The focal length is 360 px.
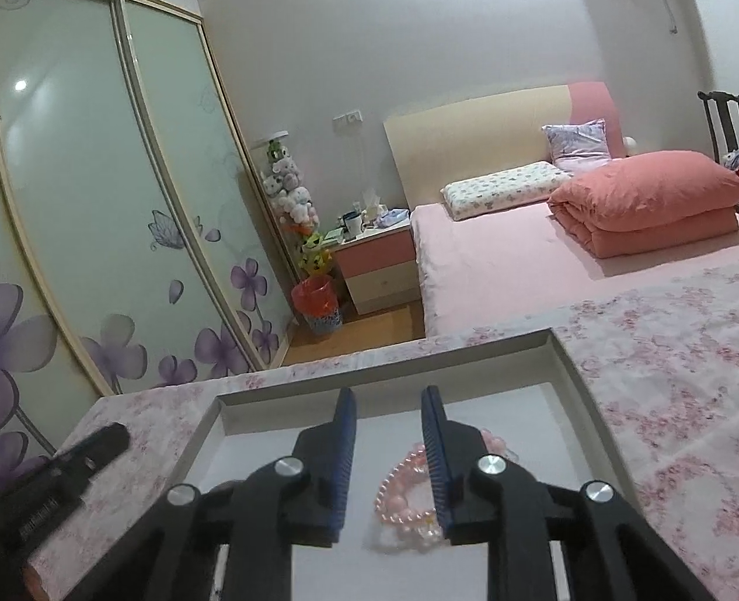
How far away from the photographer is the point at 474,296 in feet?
3.45

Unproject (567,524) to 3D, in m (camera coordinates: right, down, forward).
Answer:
(0.045, 0.051, 0.061)

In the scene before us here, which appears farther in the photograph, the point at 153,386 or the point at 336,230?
the point at 336,230

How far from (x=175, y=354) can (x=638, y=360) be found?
56.34 inches

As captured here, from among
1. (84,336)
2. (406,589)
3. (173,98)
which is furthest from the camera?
(173,98)

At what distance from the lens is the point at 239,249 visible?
6.115 feet

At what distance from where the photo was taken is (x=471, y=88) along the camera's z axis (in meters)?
1.84

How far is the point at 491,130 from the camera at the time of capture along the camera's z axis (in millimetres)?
1870

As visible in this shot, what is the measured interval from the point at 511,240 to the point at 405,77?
1.28m

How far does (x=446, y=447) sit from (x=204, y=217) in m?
1.79

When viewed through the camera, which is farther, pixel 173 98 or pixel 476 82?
pixel 476 82

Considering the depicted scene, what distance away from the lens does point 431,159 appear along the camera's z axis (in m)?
1.99

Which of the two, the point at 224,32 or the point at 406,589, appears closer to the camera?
the point at 406,589

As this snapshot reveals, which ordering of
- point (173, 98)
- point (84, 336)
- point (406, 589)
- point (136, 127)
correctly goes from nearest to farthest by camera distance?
point (406, 589) → point (84, 336) → point (136, 127) → point (173, 98)

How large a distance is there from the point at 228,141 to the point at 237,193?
368 millimetres

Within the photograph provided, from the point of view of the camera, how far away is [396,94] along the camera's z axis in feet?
6.27

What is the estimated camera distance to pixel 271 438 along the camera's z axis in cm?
31.1

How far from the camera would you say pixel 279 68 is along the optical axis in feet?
6.18

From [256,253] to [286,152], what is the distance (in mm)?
636

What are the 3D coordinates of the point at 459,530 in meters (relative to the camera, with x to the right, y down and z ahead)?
(0.019, 0.050, 0.065)

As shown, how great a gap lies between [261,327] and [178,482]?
1.71 meters

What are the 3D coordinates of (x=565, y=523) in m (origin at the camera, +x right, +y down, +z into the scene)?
(0.044, 0.051, 0.061)

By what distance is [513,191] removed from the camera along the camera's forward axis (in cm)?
160.9
